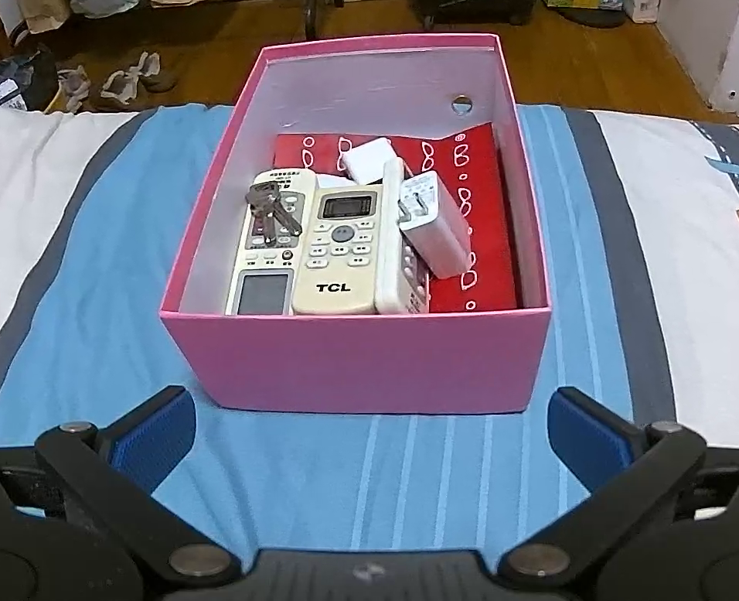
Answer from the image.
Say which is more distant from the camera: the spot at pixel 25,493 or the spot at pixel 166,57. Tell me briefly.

Probably the spot at pixel 166,57.

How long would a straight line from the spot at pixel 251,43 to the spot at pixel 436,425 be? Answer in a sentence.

The distance is about 1.466 metres.

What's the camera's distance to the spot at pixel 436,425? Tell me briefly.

Roughly 0.359 metres.

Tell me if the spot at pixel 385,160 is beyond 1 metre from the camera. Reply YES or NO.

NO

